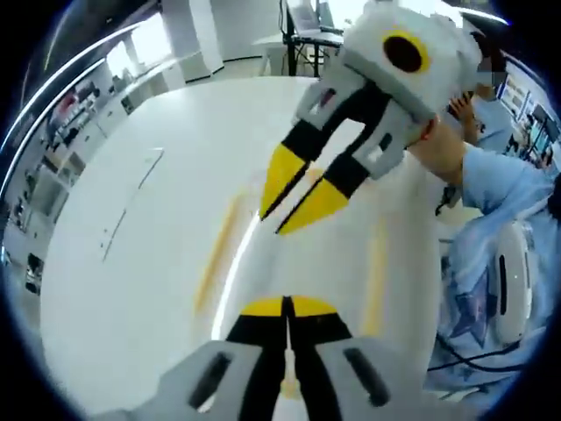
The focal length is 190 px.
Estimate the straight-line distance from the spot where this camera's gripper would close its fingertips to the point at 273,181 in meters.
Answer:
0.07

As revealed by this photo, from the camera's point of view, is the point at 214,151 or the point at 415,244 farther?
the point at 214,151

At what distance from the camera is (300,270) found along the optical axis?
19.9cm

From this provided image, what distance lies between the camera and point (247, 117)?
37.1 cm

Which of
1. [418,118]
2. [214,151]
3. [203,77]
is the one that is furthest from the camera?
[203,77]

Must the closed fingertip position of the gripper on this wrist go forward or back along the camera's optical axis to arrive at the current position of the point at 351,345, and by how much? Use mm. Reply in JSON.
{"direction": "back", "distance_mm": 74}

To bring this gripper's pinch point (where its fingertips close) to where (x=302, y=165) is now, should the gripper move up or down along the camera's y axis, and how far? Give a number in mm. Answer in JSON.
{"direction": "up", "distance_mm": 76}

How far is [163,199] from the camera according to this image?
268mm

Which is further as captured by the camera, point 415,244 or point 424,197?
point 424,197

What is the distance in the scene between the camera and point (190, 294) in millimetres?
188

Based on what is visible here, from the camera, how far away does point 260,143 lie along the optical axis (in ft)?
1.04

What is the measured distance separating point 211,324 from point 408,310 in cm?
23.0

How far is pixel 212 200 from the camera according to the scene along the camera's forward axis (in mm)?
258

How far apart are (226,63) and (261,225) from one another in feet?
15.99

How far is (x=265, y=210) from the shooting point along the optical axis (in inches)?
4.46

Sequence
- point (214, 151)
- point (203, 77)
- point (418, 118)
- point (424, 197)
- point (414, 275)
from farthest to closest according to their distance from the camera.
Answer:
point (203, 77), point (214, 151), point (424, 197), point (414, 275), point (418, 118)

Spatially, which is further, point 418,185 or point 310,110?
point 418,185

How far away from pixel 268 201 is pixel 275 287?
0.393ft

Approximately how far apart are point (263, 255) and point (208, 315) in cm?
10.0

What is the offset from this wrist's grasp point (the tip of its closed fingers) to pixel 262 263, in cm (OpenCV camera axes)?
(-2.4, 1.2, 8.2)

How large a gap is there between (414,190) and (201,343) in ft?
1.21

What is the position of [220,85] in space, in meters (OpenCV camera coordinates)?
(-0.235, -0.450, 0.530)

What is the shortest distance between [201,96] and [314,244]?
60.6 cm

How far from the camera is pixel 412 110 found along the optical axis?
0.08m

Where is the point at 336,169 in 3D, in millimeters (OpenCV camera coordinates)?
(31, -24, 107)

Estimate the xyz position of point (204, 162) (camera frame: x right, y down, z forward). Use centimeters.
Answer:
(-14.5, -8.4, 30.4)

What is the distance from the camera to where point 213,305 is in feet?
0.59
